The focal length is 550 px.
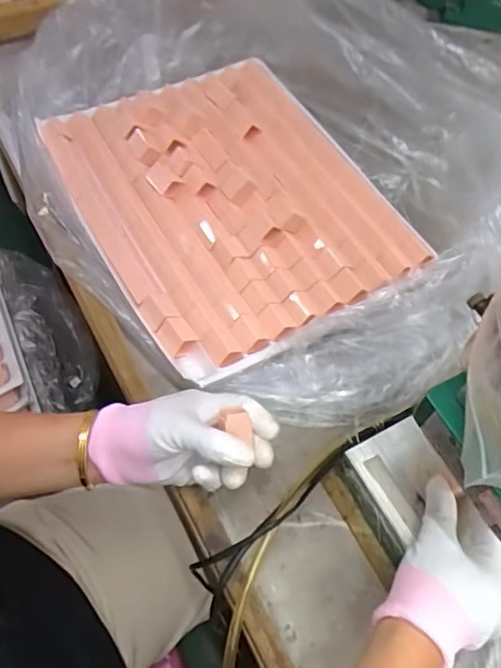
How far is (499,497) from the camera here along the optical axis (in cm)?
30.2

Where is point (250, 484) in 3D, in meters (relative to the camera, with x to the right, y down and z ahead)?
(0.000, 0.132, 0.481)

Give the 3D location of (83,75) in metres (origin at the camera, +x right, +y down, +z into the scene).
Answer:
(-0.200, -0.310, 0.661)

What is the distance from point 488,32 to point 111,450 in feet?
2.83

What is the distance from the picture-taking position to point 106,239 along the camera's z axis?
1.868 feet

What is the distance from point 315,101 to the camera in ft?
2.55

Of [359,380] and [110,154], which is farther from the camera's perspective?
[110,154]

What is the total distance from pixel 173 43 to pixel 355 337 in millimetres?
458

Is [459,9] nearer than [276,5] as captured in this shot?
No

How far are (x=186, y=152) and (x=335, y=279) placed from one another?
218 millimetres

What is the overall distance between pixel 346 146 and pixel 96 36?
0.34 meters

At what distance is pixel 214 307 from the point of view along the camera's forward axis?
0.53m

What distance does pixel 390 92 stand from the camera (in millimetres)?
700

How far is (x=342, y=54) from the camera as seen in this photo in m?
0.69

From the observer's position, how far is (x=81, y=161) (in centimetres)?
63.0

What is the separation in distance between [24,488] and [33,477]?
0.01 meters

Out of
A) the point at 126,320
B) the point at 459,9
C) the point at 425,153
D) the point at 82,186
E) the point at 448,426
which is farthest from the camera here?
the point at 459,9

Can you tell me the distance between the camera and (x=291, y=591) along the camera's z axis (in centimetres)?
44.4

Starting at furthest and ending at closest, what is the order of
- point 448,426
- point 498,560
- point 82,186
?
point 82,186, point 498,560, point 448,426

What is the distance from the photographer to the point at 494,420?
11.56 inches

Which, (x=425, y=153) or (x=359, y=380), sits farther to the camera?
(x=425, y=153)

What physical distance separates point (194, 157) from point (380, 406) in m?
0.33

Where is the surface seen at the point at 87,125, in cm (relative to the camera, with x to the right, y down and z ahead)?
(-19.4, -24.9, 65.5)
